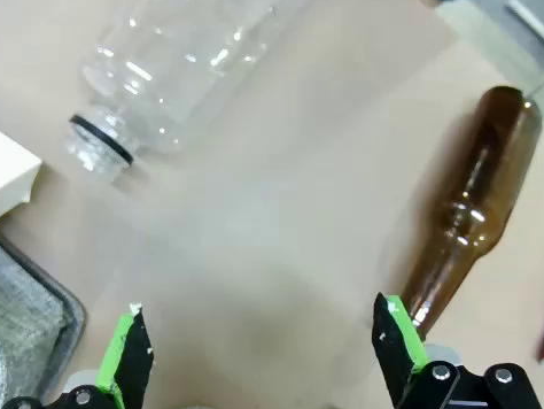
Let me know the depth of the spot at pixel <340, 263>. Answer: 10 inches
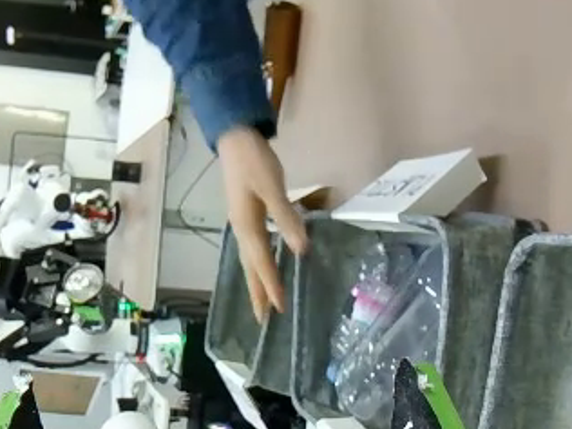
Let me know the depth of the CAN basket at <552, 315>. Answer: 16 inches
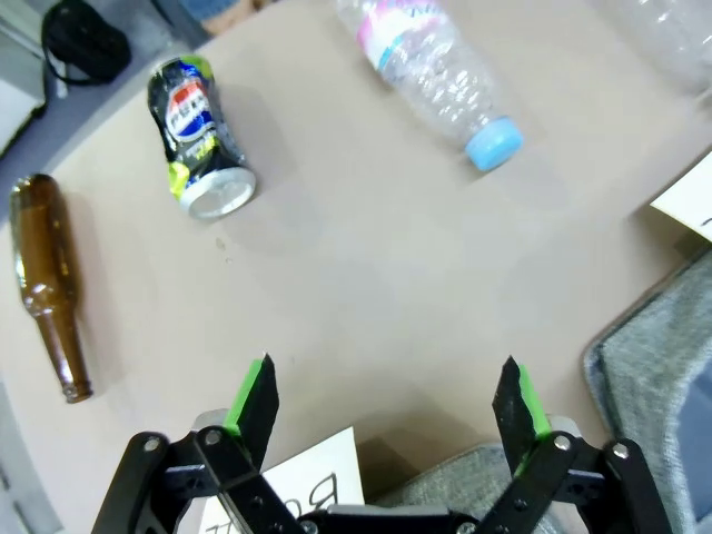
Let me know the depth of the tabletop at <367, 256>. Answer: 10 inches
